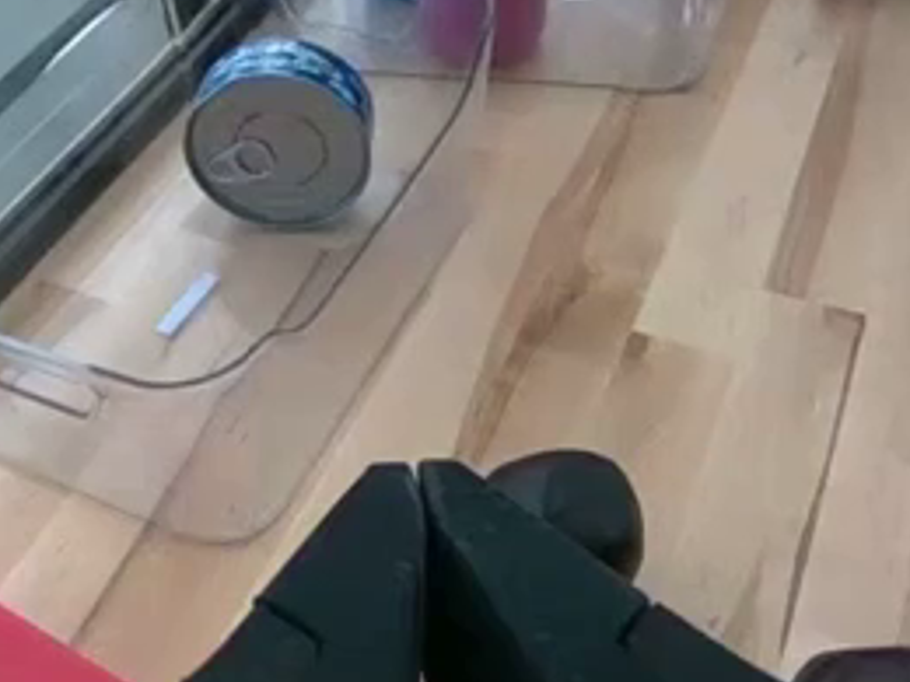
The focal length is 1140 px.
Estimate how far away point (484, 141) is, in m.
0.582
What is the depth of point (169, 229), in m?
0.559
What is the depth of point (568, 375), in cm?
46.9
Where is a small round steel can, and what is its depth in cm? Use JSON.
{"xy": [285, 106], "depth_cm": 49.8}
